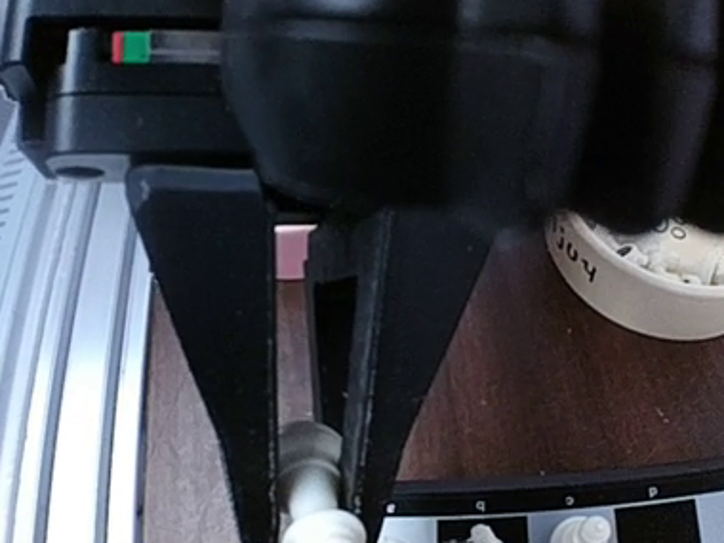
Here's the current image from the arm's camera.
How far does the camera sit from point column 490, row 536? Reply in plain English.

Roughly 205 millimetres.

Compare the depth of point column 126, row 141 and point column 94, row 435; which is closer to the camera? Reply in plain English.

Point column 126, row 141, by the look of it.

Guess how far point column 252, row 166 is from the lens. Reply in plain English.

Its depth is about 91 millimetres.

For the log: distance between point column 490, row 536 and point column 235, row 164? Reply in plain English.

~167 millimetres

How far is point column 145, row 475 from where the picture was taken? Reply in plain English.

Point column 145, row 475 sits about 251 millimetres away.

